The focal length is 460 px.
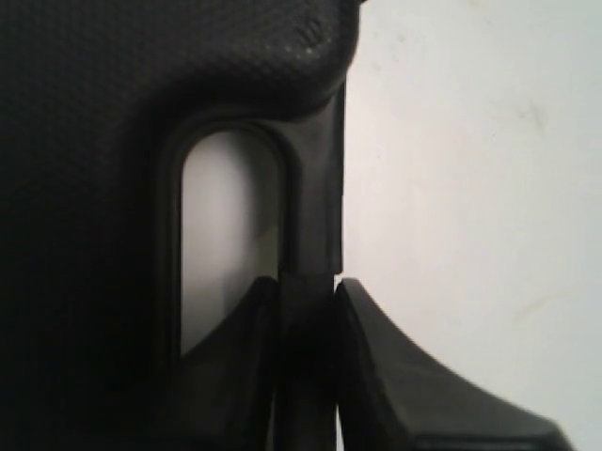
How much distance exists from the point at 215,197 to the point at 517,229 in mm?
103

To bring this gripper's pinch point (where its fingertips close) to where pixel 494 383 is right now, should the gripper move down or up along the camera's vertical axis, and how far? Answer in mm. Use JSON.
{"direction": "down", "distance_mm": 28}

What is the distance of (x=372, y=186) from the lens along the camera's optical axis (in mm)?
148

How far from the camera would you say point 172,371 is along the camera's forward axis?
0.07 meters

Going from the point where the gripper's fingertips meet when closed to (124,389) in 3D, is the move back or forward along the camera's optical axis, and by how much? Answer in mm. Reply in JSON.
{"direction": "back", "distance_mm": 21}

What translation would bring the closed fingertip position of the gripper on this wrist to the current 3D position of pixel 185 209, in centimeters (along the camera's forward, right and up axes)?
(1.4, -3.5, 3.3)

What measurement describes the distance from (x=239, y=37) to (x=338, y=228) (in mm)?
49

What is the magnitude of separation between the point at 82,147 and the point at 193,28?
0.104ft

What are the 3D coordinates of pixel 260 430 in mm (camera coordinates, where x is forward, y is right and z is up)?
(87, -7, -42)

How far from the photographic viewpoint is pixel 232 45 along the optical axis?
92 millimetres

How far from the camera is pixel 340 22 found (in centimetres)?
9.6

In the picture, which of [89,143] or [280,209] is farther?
[280,209]

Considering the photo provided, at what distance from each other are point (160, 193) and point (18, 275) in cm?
3.2

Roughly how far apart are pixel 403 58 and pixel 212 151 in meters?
0.07

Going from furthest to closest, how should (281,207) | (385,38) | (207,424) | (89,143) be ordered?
1. (385,38)
2. (281,207)
3. (89,143)
4. (207,424)

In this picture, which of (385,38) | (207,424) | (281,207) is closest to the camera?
(207,424)

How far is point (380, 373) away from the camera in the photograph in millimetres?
73

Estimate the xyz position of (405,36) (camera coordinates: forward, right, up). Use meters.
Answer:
(0.148, 0.033, 0.054)

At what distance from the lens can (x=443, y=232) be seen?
154mm

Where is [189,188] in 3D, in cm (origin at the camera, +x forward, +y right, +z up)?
(13.4, -3.2, 0.5)

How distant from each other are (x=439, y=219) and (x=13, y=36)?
0.12 m

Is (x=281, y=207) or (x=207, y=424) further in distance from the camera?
(x=281, y=207)

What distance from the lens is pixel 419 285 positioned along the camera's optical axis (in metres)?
0.15

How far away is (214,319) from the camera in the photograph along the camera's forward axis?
0.452 ft

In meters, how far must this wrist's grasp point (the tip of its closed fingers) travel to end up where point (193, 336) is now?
0.04

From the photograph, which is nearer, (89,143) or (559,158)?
(89,143)

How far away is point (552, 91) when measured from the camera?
0.523 feet
